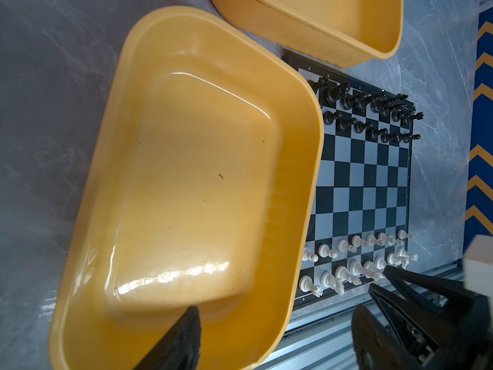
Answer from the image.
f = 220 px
How far left/right must the TCP travel to sit in line with the checkered board located at (362, 185)? Report lengths in inches. Return JSON. Count right as positive.
Answer:
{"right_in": 5.2}
Which way to the yellow tray located at (190, 231) from the tool tip, left or right? Return JSON.
Answer:
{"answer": "left"}
how far forward must the claw go to be level with the yellow tray located at (190, 231)
Report lengths in inches. Return JSON.
Answer:
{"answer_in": 4.5}
gripper pushed 18 inches where it points... still short of the checkered board located at (362, 185)? Return JSON.
Answer:
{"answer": false}
